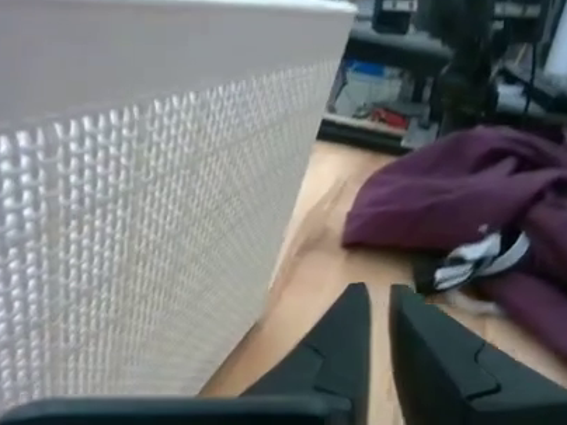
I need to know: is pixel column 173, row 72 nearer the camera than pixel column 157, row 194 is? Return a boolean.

True

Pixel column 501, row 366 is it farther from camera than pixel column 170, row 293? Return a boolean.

False

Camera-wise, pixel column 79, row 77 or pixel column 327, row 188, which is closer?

pixel column 79, row 77

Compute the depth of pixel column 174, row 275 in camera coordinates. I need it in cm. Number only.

20.0

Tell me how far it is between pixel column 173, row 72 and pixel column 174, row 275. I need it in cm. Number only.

9.1

